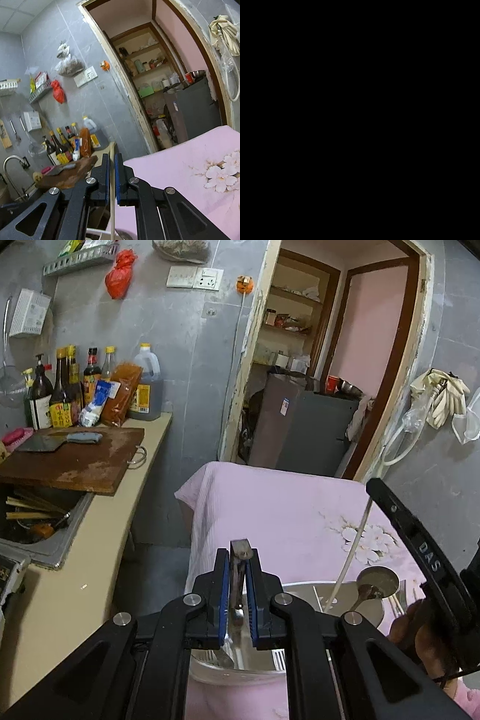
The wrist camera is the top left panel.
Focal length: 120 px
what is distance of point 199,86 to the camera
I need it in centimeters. 96.1 centimeters.
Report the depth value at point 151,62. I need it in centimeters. Around 185.3 centimeters.
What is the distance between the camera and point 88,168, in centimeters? Roughly 52.6 centimeters.
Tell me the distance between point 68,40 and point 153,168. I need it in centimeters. It comes to 101.2 centimeters.
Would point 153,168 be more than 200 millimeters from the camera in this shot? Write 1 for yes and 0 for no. 1
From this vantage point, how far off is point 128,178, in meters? About 0.083 meters from the camera.
